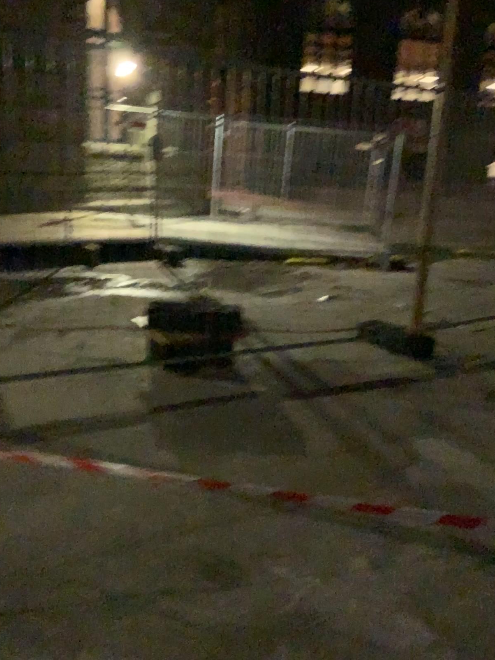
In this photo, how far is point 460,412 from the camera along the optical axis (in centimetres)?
383

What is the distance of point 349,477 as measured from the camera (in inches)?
117

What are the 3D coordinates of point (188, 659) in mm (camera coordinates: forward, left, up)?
(1839, 166, -933)

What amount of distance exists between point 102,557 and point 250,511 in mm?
637

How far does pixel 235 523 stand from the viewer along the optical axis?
255 centimetres

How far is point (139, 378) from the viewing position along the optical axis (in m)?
4.08

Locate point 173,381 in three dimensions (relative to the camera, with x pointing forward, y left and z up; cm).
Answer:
(408, 46, -32)

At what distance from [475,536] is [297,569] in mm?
743

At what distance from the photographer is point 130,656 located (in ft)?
6.04

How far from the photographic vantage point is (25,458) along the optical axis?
298 cm

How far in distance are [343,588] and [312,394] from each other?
6.10 ft

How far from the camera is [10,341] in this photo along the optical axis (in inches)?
184

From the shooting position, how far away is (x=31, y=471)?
9.44ft

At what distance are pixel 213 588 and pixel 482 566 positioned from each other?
975 millimetres

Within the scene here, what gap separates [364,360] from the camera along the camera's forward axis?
15.3 ft

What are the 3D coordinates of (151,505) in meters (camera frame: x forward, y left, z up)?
(2.66, 0.39, -0.72)

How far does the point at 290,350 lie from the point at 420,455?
1700mm

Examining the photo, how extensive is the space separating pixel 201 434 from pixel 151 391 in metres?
0.66
